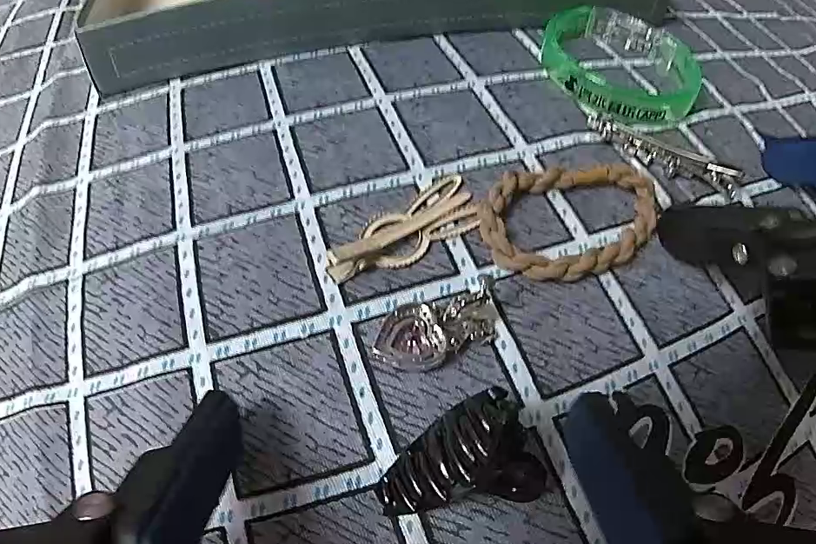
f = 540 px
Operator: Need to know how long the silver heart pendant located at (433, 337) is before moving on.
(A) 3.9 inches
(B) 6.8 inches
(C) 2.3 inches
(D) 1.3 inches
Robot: D
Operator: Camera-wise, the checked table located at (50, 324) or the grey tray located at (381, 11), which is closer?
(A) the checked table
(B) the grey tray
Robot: A
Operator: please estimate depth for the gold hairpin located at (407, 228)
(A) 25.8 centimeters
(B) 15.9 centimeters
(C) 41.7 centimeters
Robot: B
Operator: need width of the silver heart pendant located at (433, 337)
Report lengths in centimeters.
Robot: 1.6 centimeters.
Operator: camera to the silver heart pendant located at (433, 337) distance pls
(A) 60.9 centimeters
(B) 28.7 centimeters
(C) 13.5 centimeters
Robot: C
